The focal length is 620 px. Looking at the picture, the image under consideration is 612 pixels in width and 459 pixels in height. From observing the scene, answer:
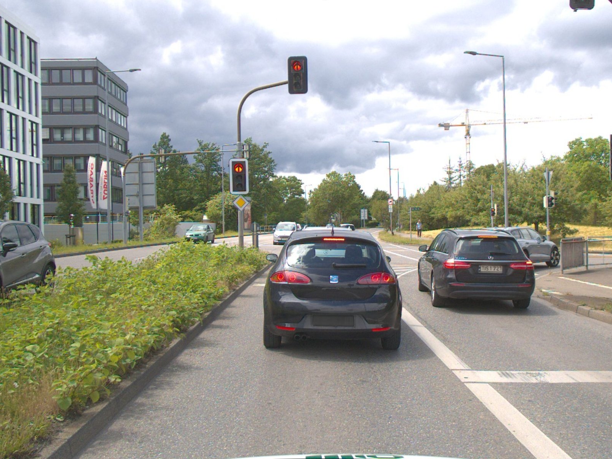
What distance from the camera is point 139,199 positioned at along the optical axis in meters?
44.9

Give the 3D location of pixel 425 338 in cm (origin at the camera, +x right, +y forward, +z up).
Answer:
(166, 858, -145)

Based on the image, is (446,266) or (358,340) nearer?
(358,340)

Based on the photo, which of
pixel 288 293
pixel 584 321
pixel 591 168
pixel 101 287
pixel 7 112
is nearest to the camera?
pixel 288 293

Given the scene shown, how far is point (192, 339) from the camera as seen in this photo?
8.06 metres

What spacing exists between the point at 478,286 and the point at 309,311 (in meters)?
4.75

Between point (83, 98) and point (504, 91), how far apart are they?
5679 cm

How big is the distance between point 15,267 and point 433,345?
800 cm

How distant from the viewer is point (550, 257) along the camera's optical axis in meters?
22.8

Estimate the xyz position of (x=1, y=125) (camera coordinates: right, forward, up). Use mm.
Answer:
(-24377, 50147, 7949)

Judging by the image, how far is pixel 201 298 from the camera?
822 centimetres

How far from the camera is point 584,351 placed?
25.0 feet

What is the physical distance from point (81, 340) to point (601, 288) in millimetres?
13349

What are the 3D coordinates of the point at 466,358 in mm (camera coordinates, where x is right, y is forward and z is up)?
(1900, 7284, -1458)

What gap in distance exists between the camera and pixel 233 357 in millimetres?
7061

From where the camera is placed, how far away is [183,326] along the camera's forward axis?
8027 millimetres

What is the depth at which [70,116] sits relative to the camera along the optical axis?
75.1 m

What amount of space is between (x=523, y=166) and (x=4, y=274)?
52729mm

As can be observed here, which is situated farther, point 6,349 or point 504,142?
point 504,142

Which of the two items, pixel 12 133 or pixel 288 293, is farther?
pixel 12 133

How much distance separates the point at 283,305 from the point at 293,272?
16.2 inches

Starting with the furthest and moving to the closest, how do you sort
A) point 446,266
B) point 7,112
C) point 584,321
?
point 7,112, point 446,266, point 584,321

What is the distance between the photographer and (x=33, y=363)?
519cm
